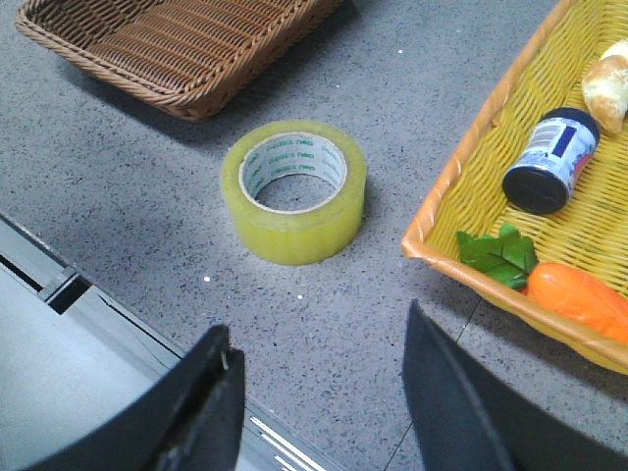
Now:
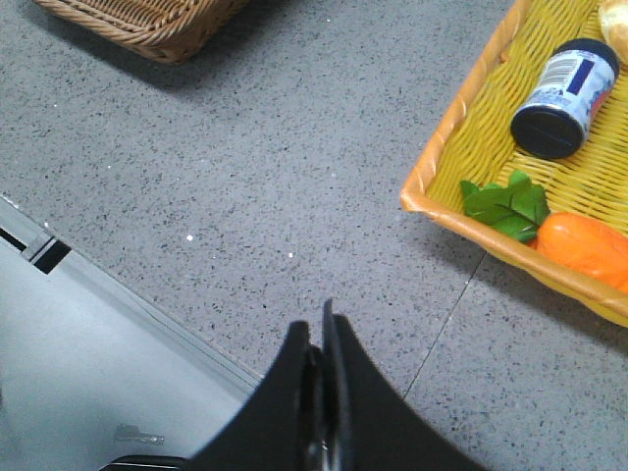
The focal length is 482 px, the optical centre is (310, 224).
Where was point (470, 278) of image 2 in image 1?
[467, 322]
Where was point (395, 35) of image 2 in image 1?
[398, 100]
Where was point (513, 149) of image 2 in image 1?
[505, 204]
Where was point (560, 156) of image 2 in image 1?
[548, 211]
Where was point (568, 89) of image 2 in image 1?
[553, 152]
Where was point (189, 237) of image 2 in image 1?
[206, 278]
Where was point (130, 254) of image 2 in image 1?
[152, 293]
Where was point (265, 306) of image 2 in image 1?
[275, 344]
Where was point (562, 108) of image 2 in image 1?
[548, 169]
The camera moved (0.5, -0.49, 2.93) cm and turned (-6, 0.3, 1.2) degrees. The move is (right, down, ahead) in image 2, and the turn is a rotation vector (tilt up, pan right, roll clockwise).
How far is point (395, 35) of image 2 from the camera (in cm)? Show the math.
In image 1: (398, 100)
Lens distortion: small
Corrected for the turn = (398, 100) rotated by (6, -0.3, -1.2) degrees = (395, 43)
Shift in y = 43 - 35 = 8 px, too small to triangulate
Estimated depth ≈ 42.8 cm
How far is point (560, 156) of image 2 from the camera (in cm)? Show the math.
In image 1: (548, 211)
Lens distortion: small
Corrected for the turn = (548, 211) rotated by (6, -0.3, -1.2) degrees = (546, 155)
Shift in x = 546 - 560 = -14 px
Pixels from centre = 546 - 310 = 236 px
Depth = (focal length × move right - pixels from centre × move ahead) / shift = (482 × 0.5 - 236 × 2.93) / (-14) = (241 - 691.48) / (-14) = -450.48 / (-14) = 32.2 cm
